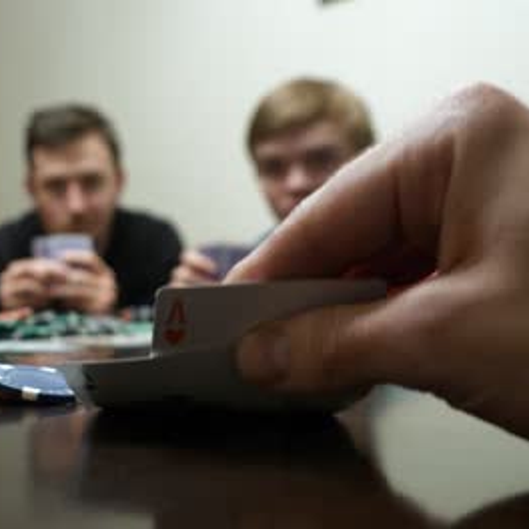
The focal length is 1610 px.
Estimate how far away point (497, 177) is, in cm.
58.6
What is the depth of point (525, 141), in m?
0.587
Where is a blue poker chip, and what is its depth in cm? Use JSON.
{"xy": [33, 383], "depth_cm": 67.0}
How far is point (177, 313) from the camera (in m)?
0.613
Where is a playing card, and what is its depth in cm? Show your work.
Location: (243, 309)
Endpoints: (155, 325), (383, 283)
Size in pixels = √((383 − 155)² + (325 − 283)²) = 232 px
True size ≈ 8.8 cm
Distance from the camera = focal length × true size / size in pixels = 1610 × 8.8 / 232 = 61.1 cm
